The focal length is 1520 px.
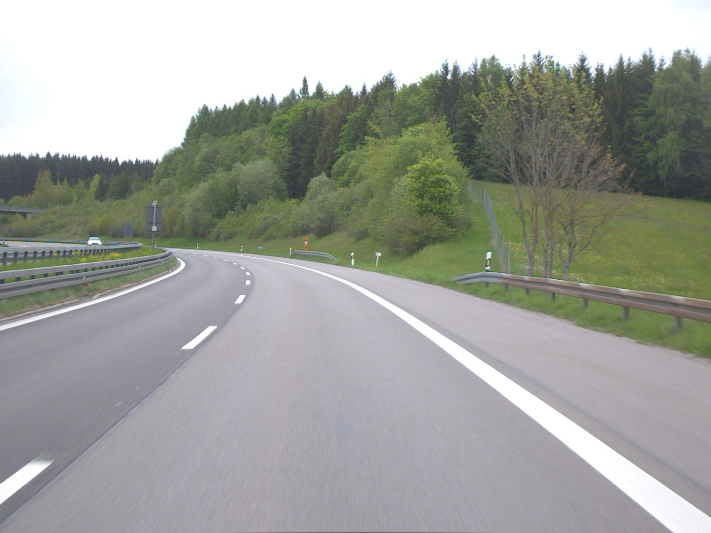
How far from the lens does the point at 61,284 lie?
124ft

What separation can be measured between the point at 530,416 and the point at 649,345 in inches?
411

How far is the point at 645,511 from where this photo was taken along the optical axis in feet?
28.7

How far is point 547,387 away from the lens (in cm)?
1634

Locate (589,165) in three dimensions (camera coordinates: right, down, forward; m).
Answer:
(9.04, -3.86, 58.93)

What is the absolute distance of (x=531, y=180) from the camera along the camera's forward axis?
206 feet

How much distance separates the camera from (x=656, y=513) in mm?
8667

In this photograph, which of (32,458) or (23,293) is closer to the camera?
(32,458)

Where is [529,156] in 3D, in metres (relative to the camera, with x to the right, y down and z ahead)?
(7.07, -4.42, 61.74)

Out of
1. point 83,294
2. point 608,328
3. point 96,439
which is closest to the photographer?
point 96,439

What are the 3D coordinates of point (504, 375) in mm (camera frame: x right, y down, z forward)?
(1737, 1268, 17833)

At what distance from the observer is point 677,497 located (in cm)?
924

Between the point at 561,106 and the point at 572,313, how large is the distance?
97.1ft

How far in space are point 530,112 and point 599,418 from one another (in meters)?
46.8

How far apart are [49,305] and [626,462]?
83.9ft

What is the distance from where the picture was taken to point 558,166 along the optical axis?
61.5 m

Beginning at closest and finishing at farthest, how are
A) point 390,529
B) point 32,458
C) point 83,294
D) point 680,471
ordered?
point 390,529
point 680,471
point 32,458
point 83,294

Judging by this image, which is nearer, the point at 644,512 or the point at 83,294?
the point at 644,512

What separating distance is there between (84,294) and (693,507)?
32715mm

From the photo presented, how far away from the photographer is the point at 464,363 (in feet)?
64.1

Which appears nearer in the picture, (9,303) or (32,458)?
(32,458)

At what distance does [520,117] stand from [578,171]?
10.6ft

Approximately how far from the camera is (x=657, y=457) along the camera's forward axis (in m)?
10.9
